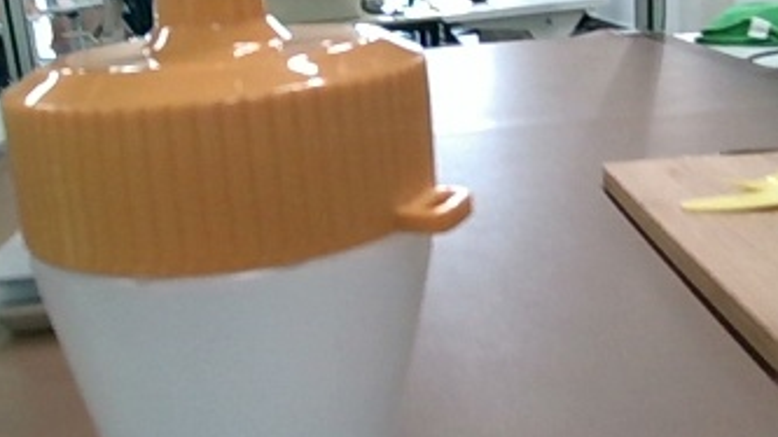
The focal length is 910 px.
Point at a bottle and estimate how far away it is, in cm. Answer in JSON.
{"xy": [234, 206], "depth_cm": 8.8}
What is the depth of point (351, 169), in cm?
9.1
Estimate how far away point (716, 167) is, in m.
0.639
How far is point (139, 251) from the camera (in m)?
0.089
